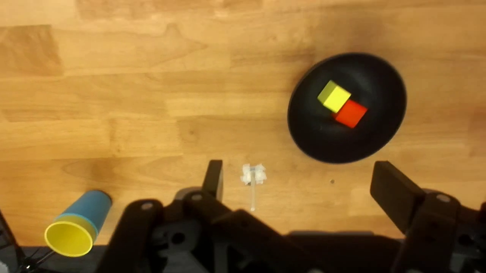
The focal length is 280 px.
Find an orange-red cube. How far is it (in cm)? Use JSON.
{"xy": [351, 113], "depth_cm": 43.9}
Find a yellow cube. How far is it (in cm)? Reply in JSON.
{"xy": [335, 98], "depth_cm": 42.8}
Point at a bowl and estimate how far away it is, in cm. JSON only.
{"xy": [322, 140], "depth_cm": 47.2}
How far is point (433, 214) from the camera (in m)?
0.098
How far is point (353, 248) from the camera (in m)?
0.089
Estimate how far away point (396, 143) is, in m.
0.496
